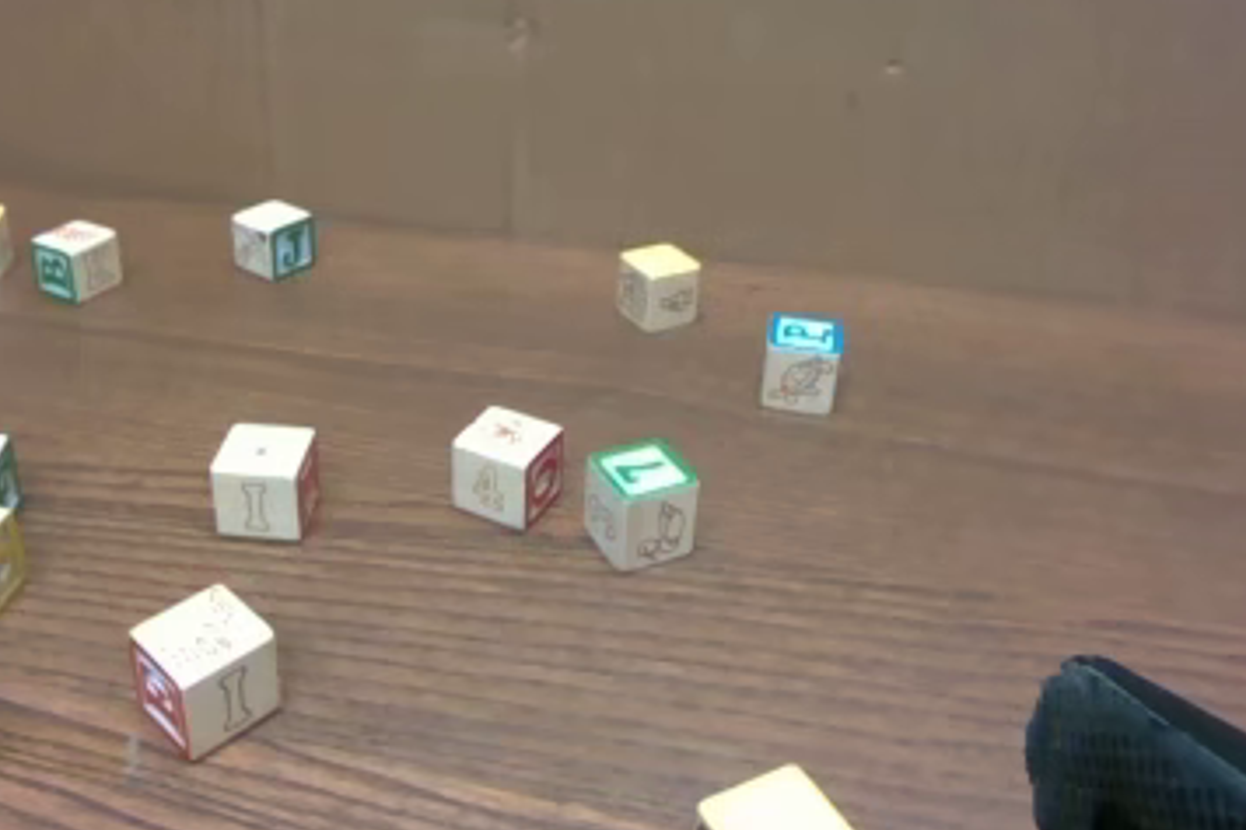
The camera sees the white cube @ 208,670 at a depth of thirty-one centimetres.
